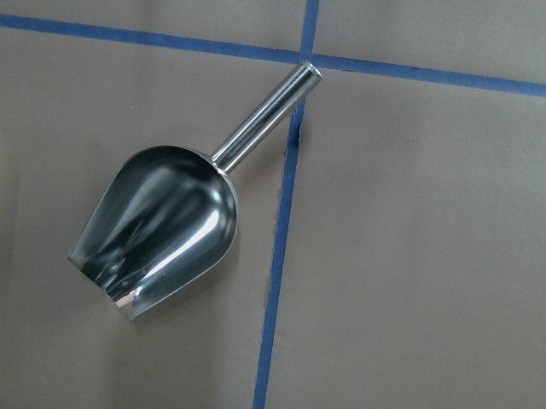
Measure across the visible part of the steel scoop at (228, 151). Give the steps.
Actual size ≈ 23.7 cm
Opposite edges: (99, 287), (313, 64)
Size in pixels = sqrt((313 - 99)^2 + (287 - 64)^2) = 309 px
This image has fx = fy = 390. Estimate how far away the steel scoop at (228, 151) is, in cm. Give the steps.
Depth = focal length * actual size / size in pixels = 390 * 23.7 / 309 = 29.9 cm
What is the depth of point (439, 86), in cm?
31.9
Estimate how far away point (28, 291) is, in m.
0.33
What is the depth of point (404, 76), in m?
0.32
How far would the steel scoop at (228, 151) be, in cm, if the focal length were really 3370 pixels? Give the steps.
Depth = focal length * actual size / size in pixels = 3370 * 23.7 / 309 = 258.5 cm
